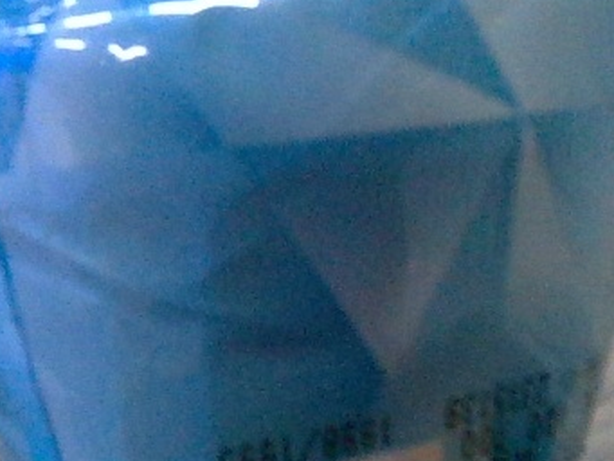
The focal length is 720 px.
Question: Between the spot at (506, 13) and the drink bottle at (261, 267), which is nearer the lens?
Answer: drink bottle at (261, 267)

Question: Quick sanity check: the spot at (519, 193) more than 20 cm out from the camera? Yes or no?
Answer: no

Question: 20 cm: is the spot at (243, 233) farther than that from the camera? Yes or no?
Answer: no

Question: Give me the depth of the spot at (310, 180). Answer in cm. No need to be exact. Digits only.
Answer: 7

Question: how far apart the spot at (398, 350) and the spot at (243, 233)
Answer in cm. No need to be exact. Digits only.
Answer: 2

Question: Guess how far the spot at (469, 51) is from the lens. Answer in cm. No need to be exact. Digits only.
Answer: 9

